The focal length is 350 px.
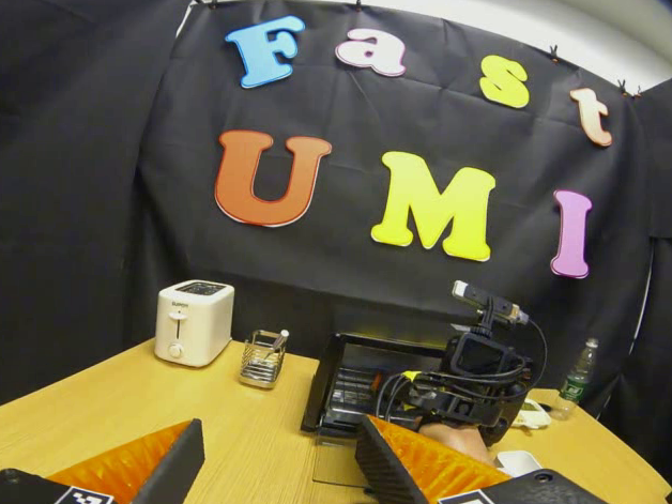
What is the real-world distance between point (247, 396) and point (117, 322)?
1.833 feet

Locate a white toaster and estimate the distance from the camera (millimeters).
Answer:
(193, 322), 566 millimeters

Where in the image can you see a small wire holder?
(262,360)

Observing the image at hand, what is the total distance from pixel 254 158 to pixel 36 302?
0.703 meters

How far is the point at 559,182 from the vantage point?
858mm

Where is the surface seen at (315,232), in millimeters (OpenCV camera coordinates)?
(-52, -56, 868)

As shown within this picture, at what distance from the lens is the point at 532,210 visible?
33.91 inches

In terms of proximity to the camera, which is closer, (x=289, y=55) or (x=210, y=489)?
(x=210, y=489)

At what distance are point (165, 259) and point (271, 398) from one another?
0.587 metres

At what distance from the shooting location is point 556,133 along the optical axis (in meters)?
0.847

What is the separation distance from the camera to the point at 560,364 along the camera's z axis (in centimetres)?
82.5

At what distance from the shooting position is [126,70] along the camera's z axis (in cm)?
67.7

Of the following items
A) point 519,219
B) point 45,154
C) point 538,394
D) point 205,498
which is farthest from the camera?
point 519,219

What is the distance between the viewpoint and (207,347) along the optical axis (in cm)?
57.8

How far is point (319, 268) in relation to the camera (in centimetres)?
86.0

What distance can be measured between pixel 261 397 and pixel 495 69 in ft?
4.079

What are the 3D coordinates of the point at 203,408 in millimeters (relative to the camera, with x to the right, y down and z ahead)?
(-193, 266, 434)

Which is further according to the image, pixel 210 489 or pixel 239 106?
pixel 239 106

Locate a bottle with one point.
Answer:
[578,376]

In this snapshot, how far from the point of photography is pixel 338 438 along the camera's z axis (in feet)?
1.397
